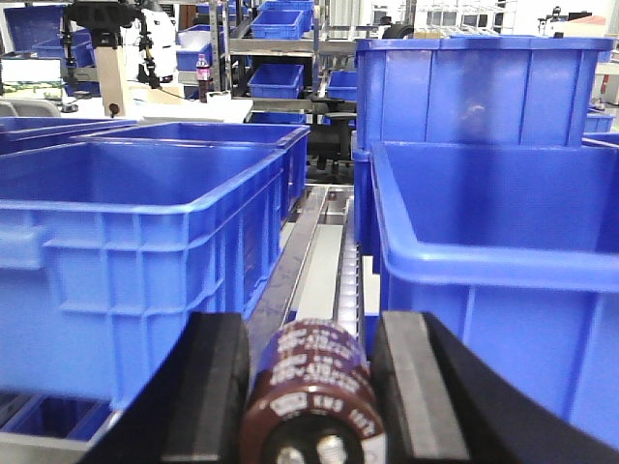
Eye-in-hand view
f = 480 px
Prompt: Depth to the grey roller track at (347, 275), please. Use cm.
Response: It's roughly 69.1 cm from the lens.

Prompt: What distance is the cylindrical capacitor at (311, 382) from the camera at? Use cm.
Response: The camera is 9.8 cm from the cylindrical capacitor at (311, 382).

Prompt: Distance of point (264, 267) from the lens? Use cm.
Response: Maybe 61.5 cm.

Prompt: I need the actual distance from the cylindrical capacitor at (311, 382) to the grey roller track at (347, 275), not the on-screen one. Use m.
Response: Straight line: 0.598 m.

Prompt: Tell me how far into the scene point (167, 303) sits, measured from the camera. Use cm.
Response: 34.2 cm, roughly.

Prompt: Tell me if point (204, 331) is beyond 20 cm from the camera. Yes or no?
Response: no

